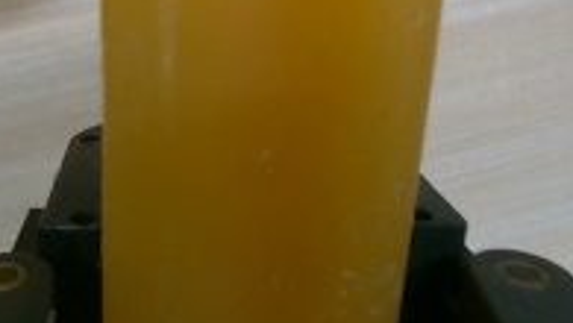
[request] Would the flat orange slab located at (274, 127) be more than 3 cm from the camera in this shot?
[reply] Yep
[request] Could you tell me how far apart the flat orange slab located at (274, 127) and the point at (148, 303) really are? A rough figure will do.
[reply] Roughly 2 cm in a straight line.
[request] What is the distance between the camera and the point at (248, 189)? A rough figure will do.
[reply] The camera is 6 cm from the point at (248, 189).
